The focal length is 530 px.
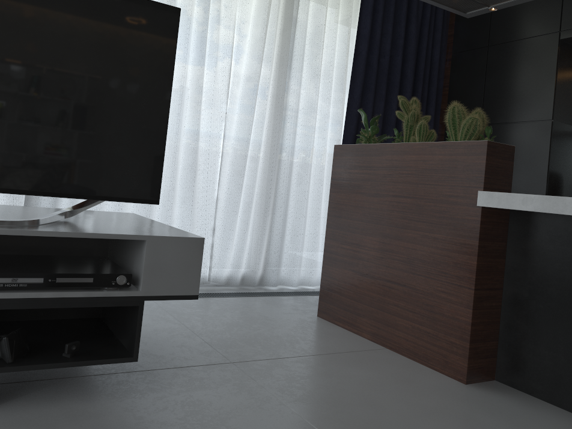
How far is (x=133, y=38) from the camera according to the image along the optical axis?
1.77 metres

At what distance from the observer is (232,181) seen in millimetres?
3475

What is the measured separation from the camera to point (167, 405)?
5.46ft

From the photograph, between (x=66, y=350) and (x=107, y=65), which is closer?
(x=66, y=350)

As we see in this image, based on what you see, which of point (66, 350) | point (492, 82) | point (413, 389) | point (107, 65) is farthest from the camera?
point (492, 82)

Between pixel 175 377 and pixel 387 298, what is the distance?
3.55ft

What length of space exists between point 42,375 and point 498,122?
131 inches

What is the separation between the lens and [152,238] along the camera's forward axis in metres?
1.66

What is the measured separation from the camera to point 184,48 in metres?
3.20

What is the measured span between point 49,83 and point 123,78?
23cm

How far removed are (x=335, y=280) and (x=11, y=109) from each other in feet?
5.97

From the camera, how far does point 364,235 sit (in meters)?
2.70

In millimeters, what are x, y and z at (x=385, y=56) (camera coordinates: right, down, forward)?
(756, -1202, 3943)

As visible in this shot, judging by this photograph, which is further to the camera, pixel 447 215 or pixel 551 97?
pixel 551 97

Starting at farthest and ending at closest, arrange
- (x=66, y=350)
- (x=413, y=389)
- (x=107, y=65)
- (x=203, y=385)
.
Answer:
(x=413, y=389) → (x=203, y=385) → (x=107, y=65) → (x=66, y=350)

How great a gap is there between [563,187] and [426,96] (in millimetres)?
1233

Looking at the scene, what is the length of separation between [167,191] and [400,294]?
1556 mm

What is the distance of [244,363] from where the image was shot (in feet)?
6.93

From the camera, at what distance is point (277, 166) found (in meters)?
3.60

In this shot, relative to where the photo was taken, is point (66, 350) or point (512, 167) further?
point (512, 167)

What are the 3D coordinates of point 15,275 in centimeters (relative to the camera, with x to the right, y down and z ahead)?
(-74, 17, 148)

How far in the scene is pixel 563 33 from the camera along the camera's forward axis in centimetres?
342

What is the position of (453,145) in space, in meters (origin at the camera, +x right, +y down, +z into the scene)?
(0.71, -0.29, 2.23)
